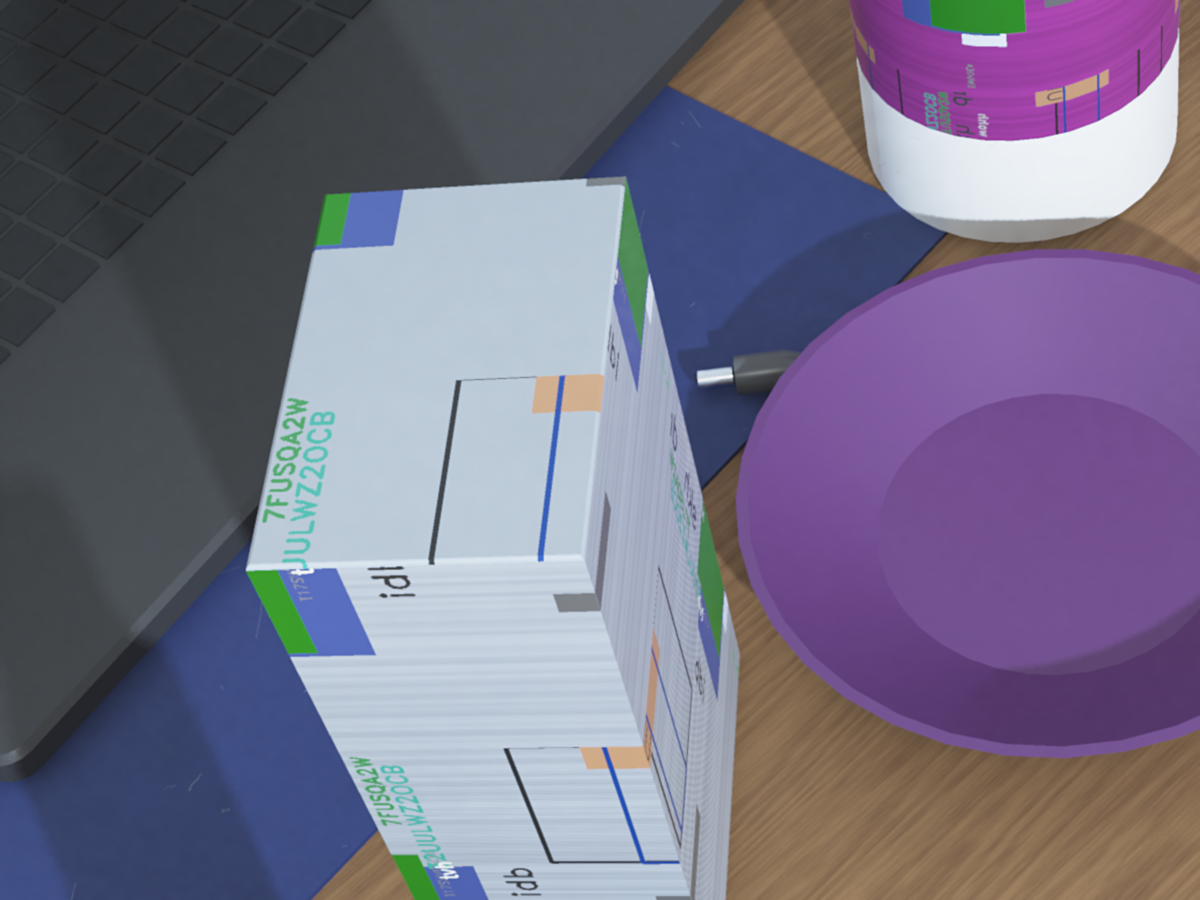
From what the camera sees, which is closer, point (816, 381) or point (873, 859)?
point (873, 859)

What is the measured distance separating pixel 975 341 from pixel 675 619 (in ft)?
0.550

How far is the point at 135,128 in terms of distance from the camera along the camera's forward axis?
28.93 inches

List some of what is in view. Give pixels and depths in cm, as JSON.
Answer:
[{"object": "box", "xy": [503, 547], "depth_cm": 41.0}]

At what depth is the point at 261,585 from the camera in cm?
42.1

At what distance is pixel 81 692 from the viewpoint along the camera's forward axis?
61.1cm

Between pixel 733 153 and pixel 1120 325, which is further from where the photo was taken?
pixel 733 153

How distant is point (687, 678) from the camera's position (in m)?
0.511

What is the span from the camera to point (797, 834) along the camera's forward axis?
1.850 feet

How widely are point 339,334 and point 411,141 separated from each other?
0.897 feet

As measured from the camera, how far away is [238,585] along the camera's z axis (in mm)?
636

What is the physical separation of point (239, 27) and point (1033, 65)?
27.2cm

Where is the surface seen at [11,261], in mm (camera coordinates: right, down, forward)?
(-175, -56, 708)

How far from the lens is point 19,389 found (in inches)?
26.67

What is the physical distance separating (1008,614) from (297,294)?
22.6cm

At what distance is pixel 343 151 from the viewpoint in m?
0.714

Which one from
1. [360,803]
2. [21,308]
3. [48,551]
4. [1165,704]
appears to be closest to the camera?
[1165,704]

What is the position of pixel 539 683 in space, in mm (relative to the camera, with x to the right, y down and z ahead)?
(-11, 43, 440)
